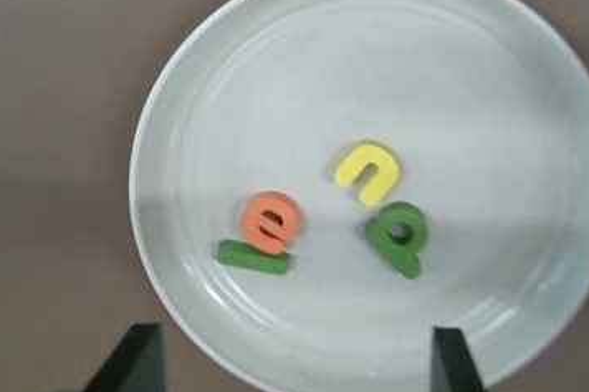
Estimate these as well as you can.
Q: How far from the camera would you say the beige plate at (470, 86) is? Roughly is fine.
A: Roughly 266 millimetres.
Q: lateral/vertical alignment correction for the beige plate at (470, 86)
Roughly is fine.
A: 65 millimetres to the right and 63 millimetres up.
